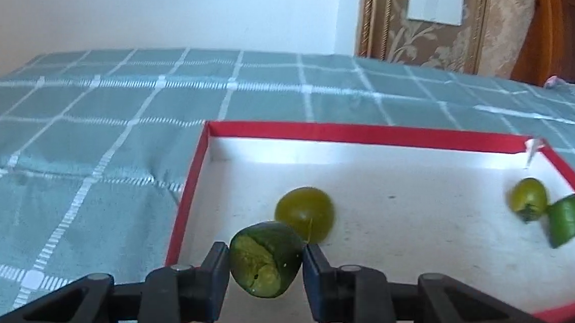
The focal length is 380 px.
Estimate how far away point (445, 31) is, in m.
0.83
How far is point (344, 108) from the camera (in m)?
0.42
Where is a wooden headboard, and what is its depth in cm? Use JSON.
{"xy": [567, 38], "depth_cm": 87.0}
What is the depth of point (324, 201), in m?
0.21
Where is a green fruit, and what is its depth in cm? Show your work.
Position in the image: (307, 210)
Endpoints: (284, 194), (331, 228)
Size in the image = √((331 - 284)² + (228 - 194)²) = 58 px
Physical size ≈ 3.3 cm
Distance from the camera = focal length · physical size / size in the image = 380 · 3.3 / 58 = 21.6 cm
